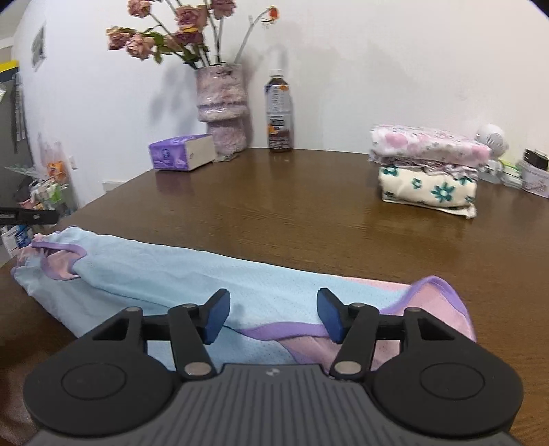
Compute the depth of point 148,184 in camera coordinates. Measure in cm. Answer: 49.8 cm from the camera.
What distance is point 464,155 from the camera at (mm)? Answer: Point 464,155 sits about 260 mm away.
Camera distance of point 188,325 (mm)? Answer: It's about 77 mm away.
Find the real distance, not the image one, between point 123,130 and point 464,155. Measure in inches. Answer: I'd say 45.6 in.
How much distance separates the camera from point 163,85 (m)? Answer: Roughly 0.723 m from the viewpoint.
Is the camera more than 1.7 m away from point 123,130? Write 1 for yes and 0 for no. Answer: 0
